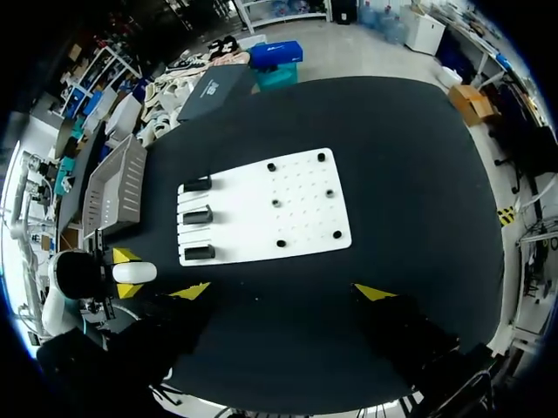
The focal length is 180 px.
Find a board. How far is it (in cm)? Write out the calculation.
Location: (262, 210)
Edges: (251, 162), (267, 260)
Apparent size = sqrt((267 - 251)^2 + (260 - 162)^2) = 99 px
Actual size ≈ 16.2 cm
Distance = focal length * actual size / apparent size = 180 * 16.2 / 99 = 29.5 cm
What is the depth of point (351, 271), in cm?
24.7
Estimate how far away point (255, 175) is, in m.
0.293
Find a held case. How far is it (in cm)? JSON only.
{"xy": [135, 273], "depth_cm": 13.6}
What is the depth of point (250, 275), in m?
0.278
